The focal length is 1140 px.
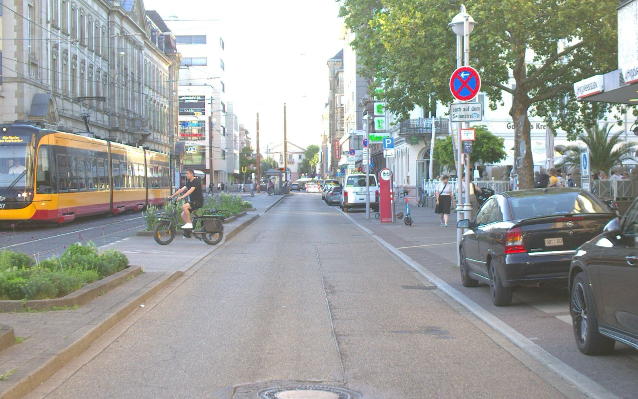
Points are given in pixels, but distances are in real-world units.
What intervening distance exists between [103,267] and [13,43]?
55349 millimetres

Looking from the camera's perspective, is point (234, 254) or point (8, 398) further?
point (234, 254)

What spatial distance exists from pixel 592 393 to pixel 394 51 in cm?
3423

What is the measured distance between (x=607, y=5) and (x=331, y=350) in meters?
27.7

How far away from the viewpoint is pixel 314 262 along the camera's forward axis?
22.1m

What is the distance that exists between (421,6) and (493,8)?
121 inches

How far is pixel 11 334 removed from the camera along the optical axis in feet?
32.1

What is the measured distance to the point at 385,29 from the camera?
37274 millimetres

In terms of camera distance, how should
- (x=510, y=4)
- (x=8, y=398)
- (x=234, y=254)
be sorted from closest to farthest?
(x=8, y=398), (x=234, y=254), (x=510, y=4)

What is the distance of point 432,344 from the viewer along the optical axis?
11113mm

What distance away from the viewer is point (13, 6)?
224 feet

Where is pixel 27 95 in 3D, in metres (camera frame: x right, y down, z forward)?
(-17.37, -5.98, 68.31)

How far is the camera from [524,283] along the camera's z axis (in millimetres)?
13289

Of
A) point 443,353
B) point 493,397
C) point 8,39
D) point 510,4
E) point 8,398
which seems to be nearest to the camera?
point 8,398

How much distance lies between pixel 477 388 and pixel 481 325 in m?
4.15

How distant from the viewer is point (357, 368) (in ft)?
31.2

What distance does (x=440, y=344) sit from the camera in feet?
36.4

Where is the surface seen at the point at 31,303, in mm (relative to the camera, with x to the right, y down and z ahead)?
(-3117, 1166, 12438)

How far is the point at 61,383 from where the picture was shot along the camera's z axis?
8.73 meters

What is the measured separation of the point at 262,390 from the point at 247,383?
0.38 metres

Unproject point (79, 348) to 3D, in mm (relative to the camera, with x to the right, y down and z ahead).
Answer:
(-2051, 1317, 9855)

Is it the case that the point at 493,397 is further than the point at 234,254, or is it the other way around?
the point at 234,254

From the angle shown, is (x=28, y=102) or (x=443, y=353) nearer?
(x=443, y=353)
